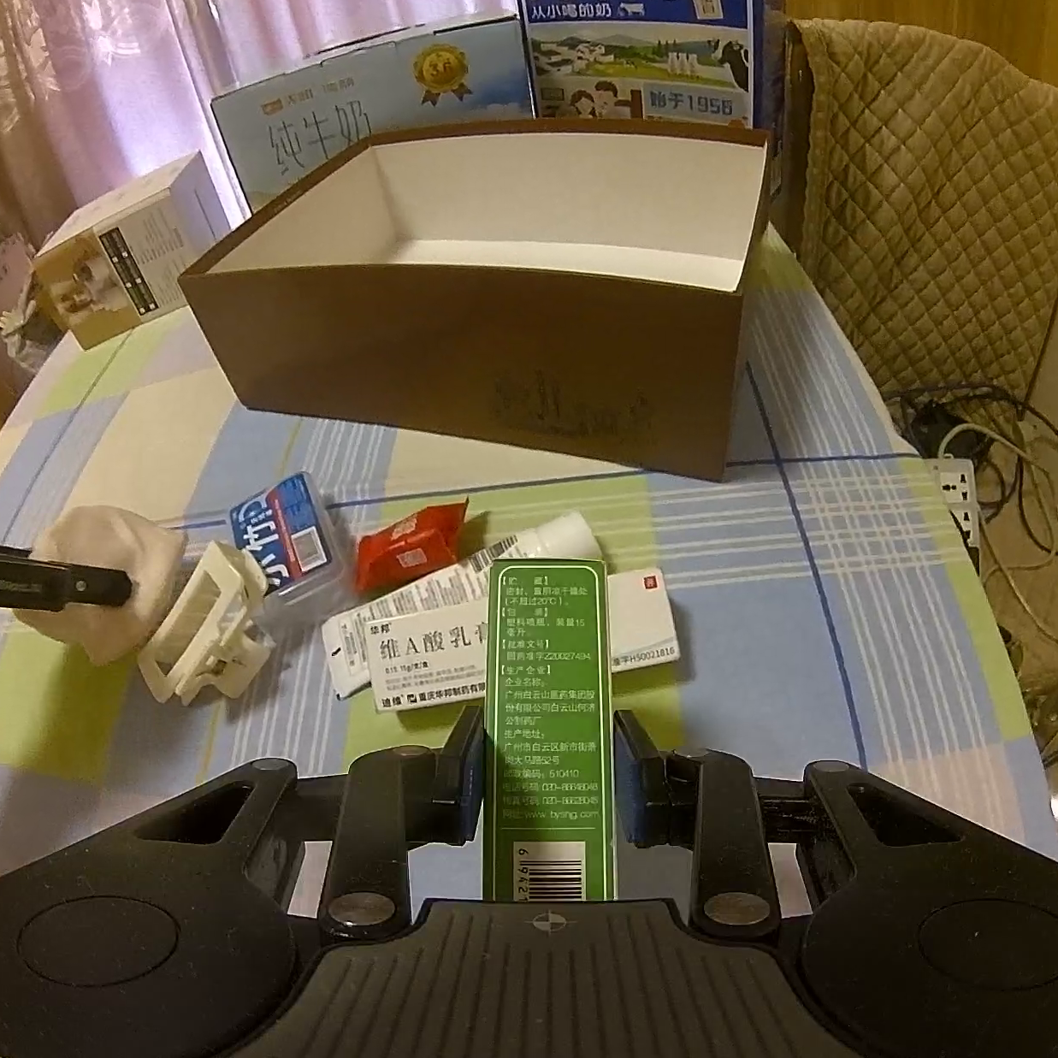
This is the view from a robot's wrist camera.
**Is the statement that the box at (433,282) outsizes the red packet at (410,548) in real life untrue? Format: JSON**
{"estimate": "no"}

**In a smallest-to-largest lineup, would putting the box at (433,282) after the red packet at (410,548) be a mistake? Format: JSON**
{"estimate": "no"}

